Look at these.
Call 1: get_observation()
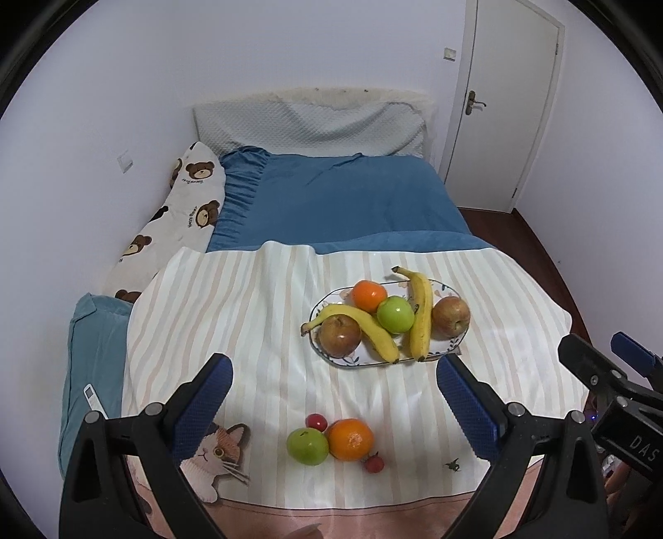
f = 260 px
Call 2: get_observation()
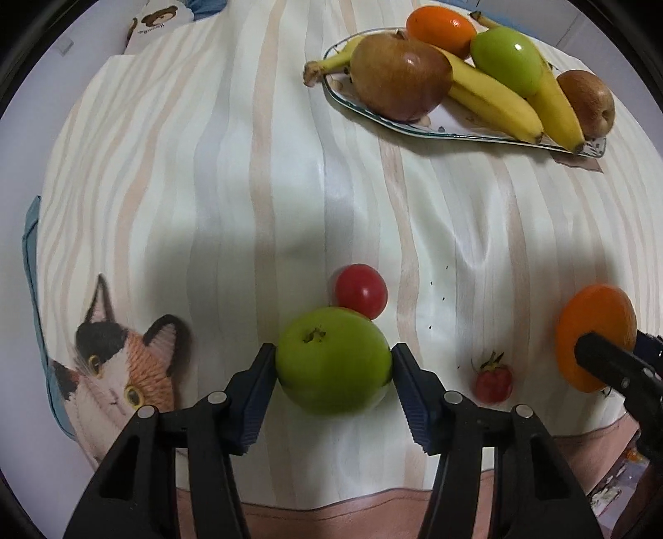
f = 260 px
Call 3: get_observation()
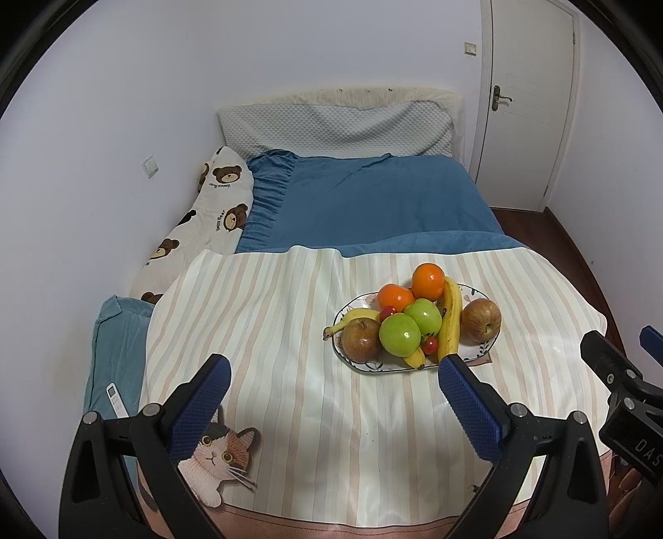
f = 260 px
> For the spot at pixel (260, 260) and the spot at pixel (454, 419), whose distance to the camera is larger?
The spot at pixel (260, 260).
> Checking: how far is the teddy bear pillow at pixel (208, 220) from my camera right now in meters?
1.07m.
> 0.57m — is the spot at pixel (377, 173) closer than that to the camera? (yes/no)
No.
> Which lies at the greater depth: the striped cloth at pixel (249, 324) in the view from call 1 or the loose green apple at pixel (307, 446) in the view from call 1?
The striped cloth.
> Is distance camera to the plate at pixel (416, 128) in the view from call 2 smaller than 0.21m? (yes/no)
Yes.
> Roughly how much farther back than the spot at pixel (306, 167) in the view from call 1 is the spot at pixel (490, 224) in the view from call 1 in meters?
0.47m.
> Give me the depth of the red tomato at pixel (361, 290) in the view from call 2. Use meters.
0.11m.
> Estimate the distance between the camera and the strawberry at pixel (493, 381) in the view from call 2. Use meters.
0.11m.
